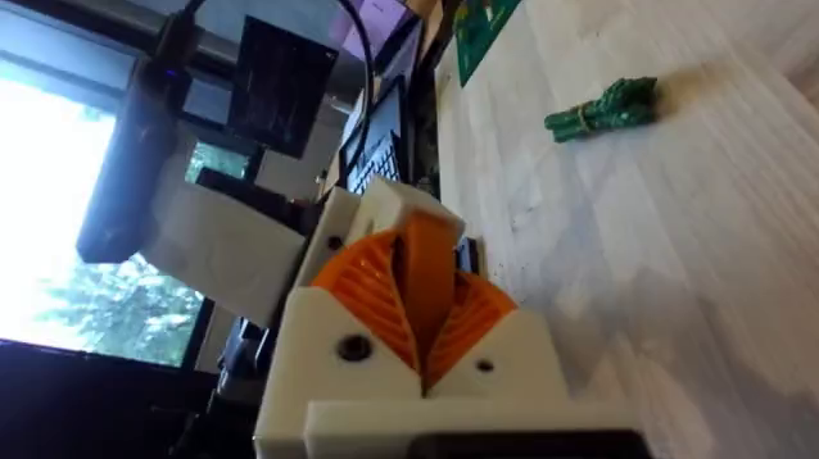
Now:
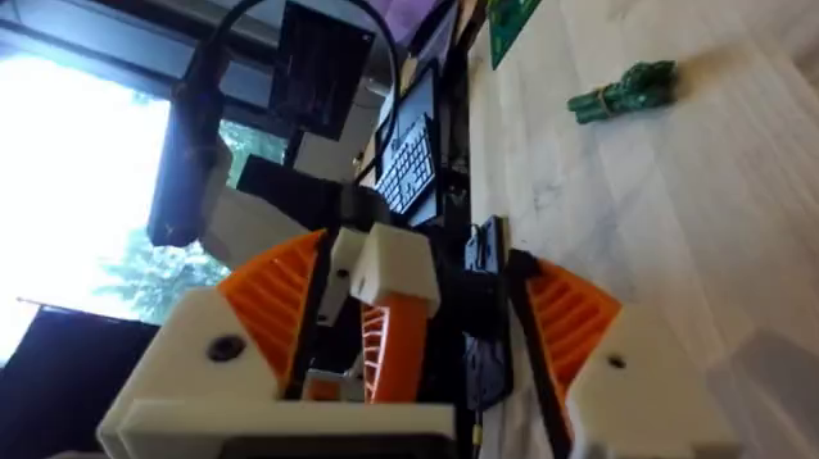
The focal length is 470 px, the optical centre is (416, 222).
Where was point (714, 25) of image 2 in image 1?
[697, 41]
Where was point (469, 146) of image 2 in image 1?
[437, 166]
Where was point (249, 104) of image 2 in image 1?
[207, 121]
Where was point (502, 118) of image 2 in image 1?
[473, 136]
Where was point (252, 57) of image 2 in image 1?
[210, 73]
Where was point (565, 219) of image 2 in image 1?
[545, 243]
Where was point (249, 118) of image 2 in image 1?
[207, 135]
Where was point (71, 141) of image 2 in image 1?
[10, 159]
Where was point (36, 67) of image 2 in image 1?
out of view
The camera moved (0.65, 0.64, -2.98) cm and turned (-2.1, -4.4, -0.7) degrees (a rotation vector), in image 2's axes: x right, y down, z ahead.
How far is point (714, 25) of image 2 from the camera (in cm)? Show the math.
Same point in image 1: (697, 41)
Lens distortion: small
Corrected for the turn = (697, 41) rotated by (2.1, 4.4, 0.7) degrees = (756, 15)
Parallax in x = 756 - 714 = 42 px
Pixels from centre = 756 - 416 = 340 px
Depth = (focal length * move right - pixels from centre * move ahead) / parallax = (470 * 0.65 - 340 * (-2.98)) / 42 = (305.5 - (-1013.2)) / 42 = 1318.7 / 42 = 31.4 cm
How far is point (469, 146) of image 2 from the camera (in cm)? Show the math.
Same point in image 1: (437, 166)
Lens distortion: small
Corrected for the turn = (437, 166) rotated by (2.1, 4.4, 0.7) degrees = (474, 149)
Parallax in x = 474 - 469 = 5 px, too small to triangulate
Depth by eye ≈ 71.6 cm
